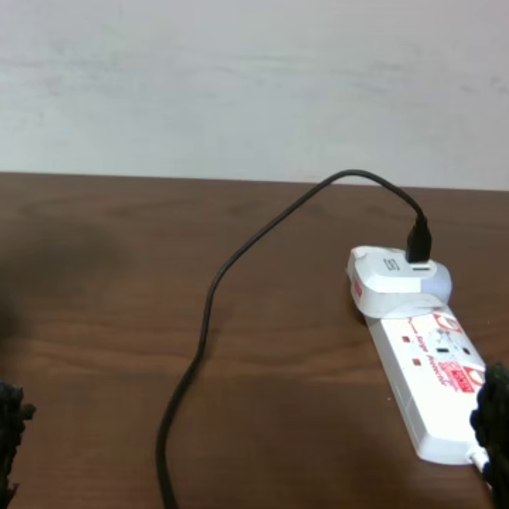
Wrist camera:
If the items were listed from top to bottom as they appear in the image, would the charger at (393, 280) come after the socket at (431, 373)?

no

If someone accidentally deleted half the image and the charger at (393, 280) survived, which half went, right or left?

left

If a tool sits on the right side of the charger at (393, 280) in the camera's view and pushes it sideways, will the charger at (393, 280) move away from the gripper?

no

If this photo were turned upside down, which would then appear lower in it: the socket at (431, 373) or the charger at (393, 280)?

the charger

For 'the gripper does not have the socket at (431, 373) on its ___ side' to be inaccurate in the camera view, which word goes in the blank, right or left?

right

